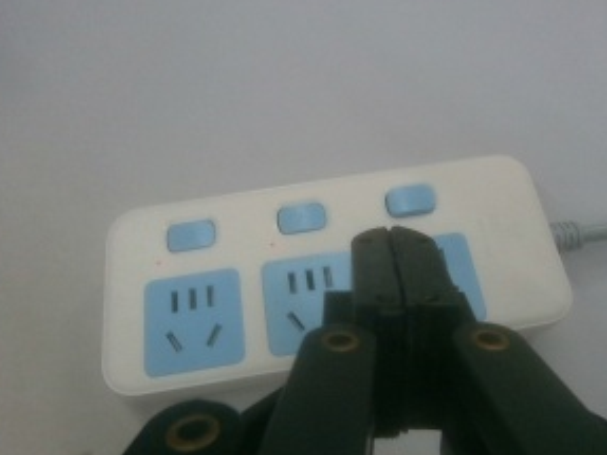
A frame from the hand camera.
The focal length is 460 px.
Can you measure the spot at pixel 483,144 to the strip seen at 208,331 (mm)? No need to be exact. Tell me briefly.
Just about 152 mm.

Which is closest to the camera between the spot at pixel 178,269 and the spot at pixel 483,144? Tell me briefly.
The spot at pixel 178,269, I think.

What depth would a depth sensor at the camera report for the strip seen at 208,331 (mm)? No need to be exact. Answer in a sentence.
I'd say 162 mm.

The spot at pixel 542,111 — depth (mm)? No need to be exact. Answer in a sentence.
It's roughly 221 mm from the lens.

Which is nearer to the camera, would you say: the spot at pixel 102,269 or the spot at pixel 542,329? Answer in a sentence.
That would be the spot at pixel 542,329.

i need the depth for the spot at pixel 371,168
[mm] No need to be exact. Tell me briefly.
Somewhere near 217 mm.

